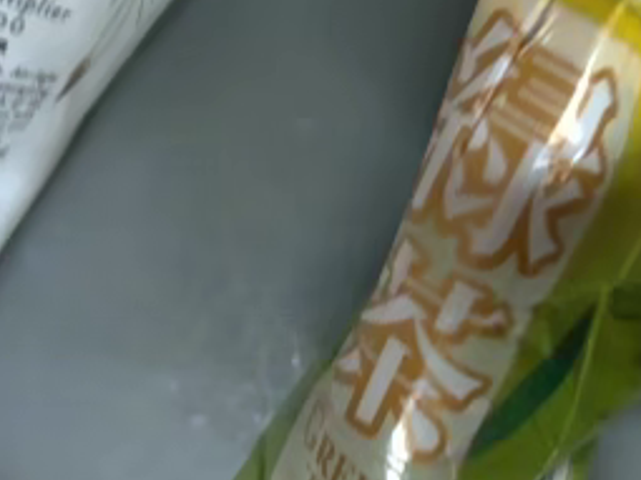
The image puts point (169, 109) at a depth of 15.3 centimetres.
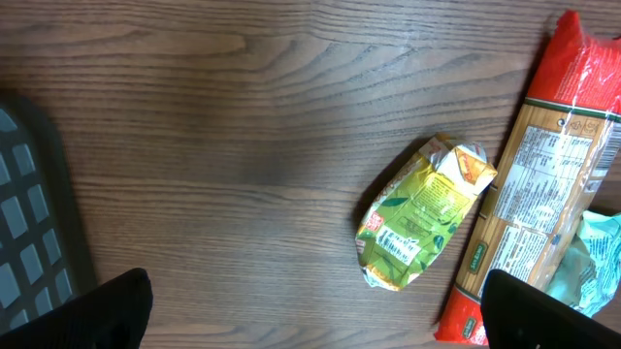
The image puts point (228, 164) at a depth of 28.0 centimetres.
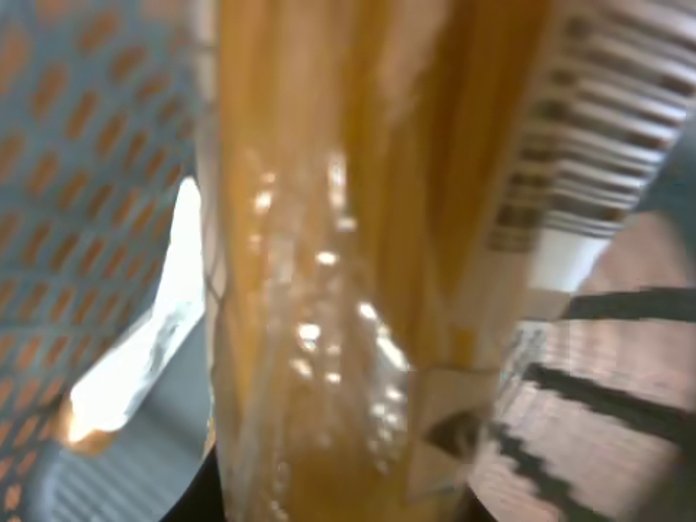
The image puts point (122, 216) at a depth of 28.8 centimetres.
